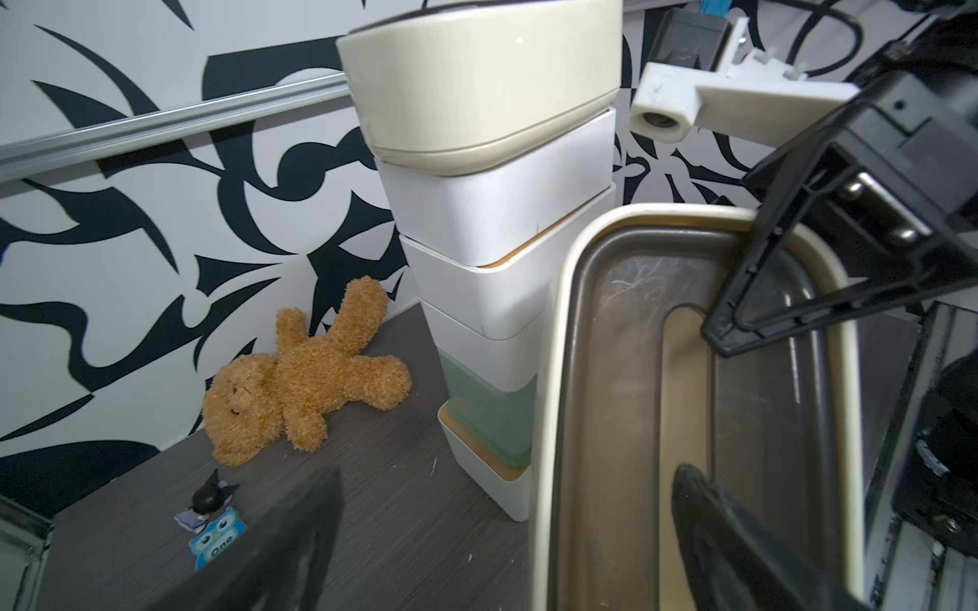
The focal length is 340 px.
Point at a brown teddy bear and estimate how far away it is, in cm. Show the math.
Location: (263, 393)
Edges: (276, 317), (326, 437)
Size in the image = sqrt((326 - 276)^2 + (437 - 317)^2) = 130 px
Real size ≈ 20.2 cm
Depth = focal length * real size / size in the image = 340 * 20.2 / 130 = 52.8 cm
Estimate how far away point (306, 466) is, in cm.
49.2
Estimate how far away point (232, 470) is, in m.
0.501
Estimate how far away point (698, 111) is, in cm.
16.7
